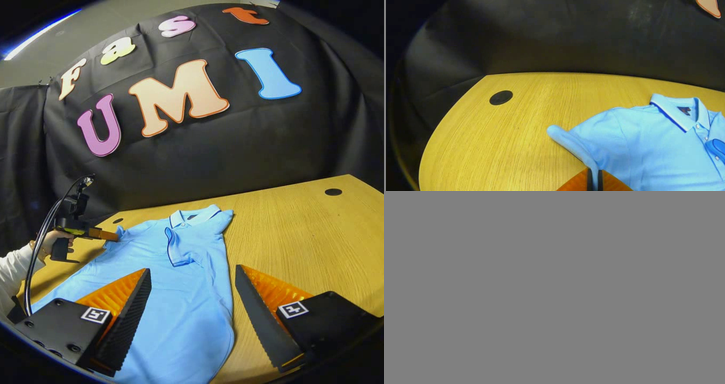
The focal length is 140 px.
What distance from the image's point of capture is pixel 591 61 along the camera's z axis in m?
0.347

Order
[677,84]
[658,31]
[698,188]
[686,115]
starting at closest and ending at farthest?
[698,188]
[686,115]
[658,31]
[677,84]

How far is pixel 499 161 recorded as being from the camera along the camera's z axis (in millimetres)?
156

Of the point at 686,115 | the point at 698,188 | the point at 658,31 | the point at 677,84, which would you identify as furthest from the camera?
the point at 677,84

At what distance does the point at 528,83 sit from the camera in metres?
0.347

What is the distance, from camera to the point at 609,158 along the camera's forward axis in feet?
0.478

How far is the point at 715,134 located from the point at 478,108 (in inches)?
19.66

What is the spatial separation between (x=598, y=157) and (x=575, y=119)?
0.086 m

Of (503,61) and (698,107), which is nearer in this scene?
(698,107)

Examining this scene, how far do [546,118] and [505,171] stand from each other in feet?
0.379

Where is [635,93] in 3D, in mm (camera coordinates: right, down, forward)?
(182, -10, 286)

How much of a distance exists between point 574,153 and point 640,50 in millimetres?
321

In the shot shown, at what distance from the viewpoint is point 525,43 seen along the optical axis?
0.338 meters

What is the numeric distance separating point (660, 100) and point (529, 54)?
0.341 meters

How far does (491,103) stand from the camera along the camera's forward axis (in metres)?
0.280

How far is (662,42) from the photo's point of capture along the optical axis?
26.5cm

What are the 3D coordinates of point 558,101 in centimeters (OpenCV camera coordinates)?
(0.5, 1.2, 27.1)

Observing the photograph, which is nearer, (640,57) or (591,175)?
(591,175)

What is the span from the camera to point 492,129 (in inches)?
8.36

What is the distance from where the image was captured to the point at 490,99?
29.3 cm

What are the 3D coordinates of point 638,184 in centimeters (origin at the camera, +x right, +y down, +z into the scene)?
(8.6, 11.2, 10.6)

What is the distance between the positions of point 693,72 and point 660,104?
259mm

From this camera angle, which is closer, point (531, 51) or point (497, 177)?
point (497, 177)
